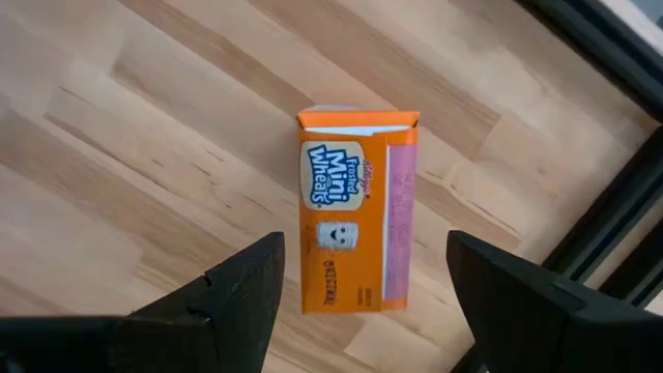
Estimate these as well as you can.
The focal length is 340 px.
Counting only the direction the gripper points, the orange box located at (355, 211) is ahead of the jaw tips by 0.6 cm.
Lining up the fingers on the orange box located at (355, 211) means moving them 0.5 cm left and 0.9 cm up.
